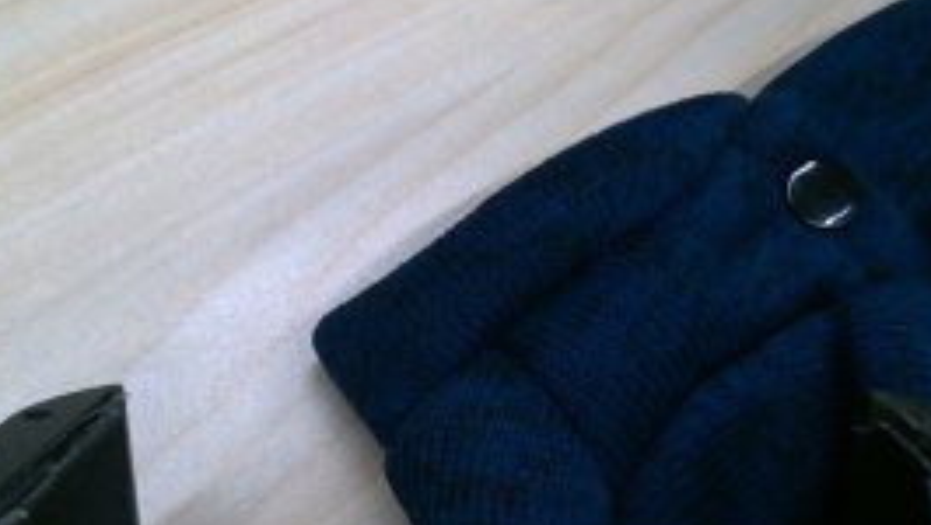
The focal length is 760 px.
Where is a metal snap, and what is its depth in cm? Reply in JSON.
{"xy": [817, 194], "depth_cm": 10.9}
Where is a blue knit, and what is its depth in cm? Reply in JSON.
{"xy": [656, 418], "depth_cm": 9.6}
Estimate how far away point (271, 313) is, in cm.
13.1
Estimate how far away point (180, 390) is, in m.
0.124
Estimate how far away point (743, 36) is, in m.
0.168
